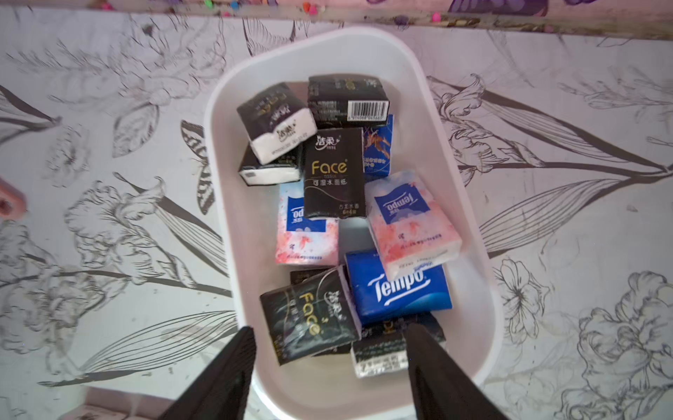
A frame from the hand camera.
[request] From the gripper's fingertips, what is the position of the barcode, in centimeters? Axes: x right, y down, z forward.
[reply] (2.7, -12.0, 8.7)
